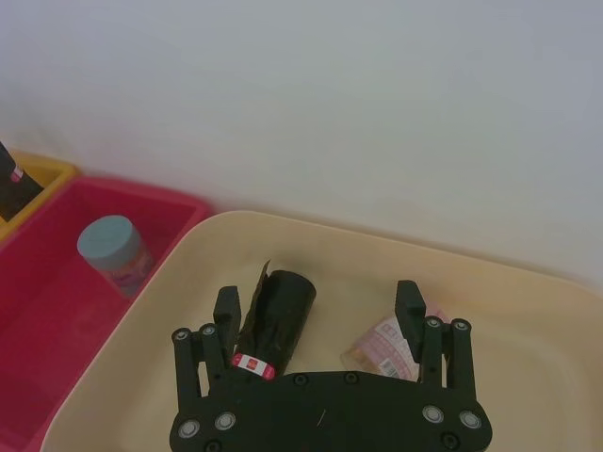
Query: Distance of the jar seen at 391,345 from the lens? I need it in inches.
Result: 10.8 in.
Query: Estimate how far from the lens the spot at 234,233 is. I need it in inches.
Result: 14.0 in.
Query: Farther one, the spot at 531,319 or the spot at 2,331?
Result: The spot at 2,331.
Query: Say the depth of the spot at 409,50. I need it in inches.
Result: 7.7 in.
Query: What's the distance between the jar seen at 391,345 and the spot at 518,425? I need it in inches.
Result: 4.3 in.
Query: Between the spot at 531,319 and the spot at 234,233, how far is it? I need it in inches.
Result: 10.5 in.
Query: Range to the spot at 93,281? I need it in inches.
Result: 15.6 in.
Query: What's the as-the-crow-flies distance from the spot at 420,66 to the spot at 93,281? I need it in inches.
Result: 14.9 in.
